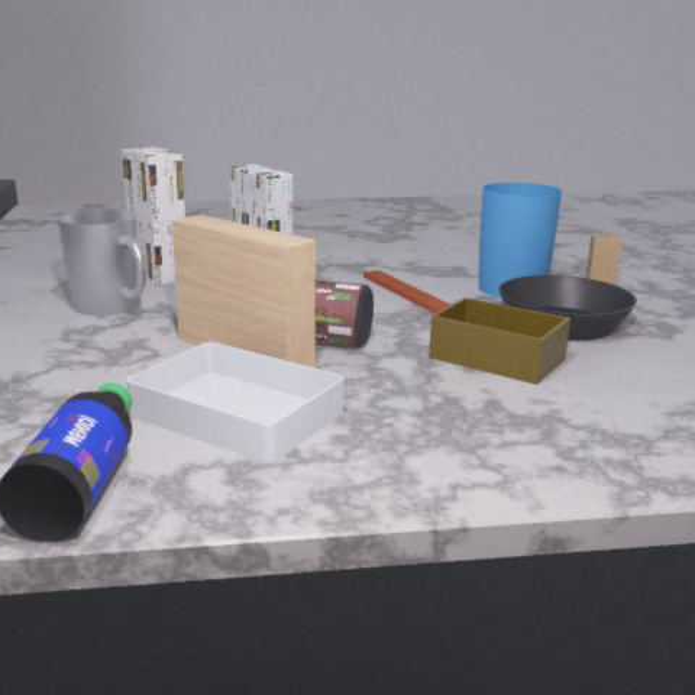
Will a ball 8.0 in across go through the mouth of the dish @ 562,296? No.
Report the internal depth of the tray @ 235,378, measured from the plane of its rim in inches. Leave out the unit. 1.2
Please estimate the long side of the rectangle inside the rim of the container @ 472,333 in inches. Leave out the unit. 4.2
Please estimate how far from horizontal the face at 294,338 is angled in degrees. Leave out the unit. 90
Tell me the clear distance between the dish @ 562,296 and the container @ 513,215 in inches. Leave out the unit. 0.7
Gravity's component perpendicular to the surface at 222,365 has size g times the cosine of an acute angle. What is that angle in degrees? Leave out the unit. 89
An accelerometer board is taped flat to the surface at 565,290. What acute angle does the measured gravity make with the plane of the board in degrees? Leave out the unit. 29
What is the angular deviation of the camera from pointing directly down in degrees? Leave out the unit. 69
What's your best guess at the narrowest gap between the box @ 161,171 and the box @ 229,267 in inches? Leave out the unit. 7.2
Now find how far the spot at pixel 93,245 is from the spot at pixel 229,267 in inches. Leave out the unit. 8.3
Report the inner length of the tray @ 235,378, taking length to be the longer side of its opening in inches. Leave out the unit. 5.9
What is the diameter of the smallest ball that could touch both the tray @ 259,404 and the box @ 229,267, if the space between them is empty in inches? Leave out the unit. 1.0
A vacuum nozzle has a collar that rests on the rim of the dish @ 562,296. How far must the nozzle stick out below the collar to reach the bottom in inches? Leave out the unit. 1.3
